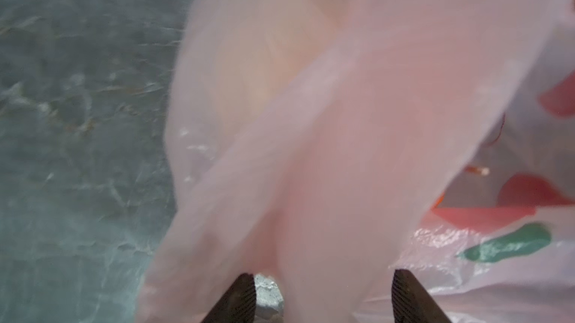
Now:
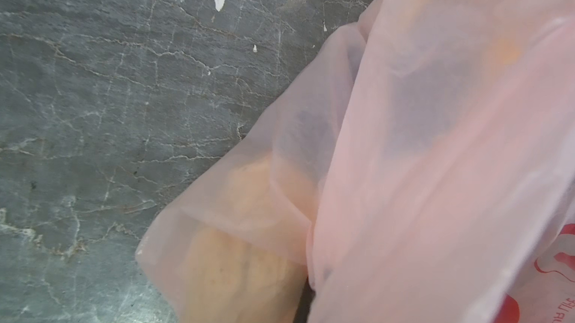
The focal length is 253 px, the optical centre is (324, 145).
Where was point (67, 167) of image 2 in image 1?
[72, 46]
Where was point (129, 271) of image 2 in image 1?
[140, 149]
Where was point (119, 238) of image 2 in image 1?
[128, 118]
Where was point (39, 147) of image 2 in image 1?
[44, 25]
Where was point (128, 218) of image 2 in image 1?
[135, 100]
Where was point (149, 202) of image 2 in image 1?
[153, 85]
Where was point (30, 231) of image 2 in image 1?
[46, 106]
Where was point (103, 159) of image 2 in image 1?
[105, 40]
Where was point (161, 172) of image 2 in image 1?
[163, 55]
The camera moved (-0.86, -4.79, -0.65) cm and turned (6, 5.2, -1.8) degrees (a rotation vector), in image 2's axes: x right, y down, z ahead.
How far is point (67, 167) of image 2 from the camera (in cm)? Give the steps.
In image 1: (72, 46)
Lens distortion: small, but non-square pixels can throw off triangulation
Estimated depth: about 12.6 cm
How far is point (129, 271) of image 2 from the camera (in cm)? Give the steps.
In image 1: (140, 149)
Lens distortion: small, but non-square pixels can throw off triangulation
Estimated depth: about 12.9 cm
